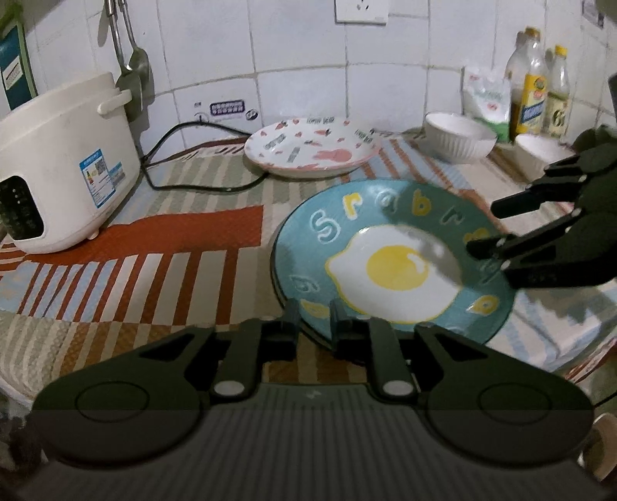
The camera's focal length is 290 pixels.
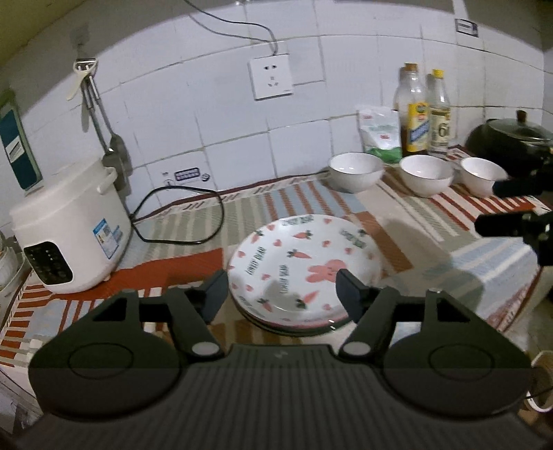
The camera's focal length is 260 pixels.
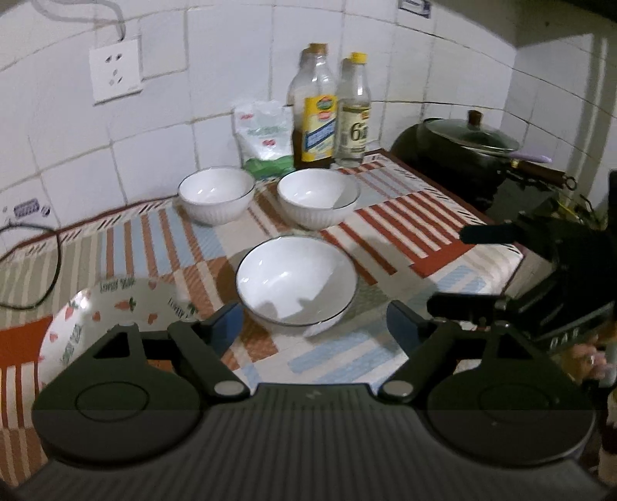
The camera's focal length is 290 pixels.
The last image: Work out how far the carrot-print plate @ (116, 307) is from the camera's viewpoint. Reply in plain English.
Depth: 262 millimeters.
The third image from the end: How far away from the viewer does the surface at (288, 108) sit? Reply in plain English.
I'd estimate 466 millimeters.
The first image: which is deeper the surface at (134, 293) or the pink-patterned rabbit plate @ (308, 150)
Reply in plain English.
I'd go with the pink-patterned rabbit plate @ (308, 150).
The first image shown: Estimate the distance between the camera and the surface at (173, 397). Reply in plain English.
It's 53 millimeters away.
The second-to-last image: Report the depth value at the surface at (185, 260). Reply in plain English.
440 millimeters from the camera.
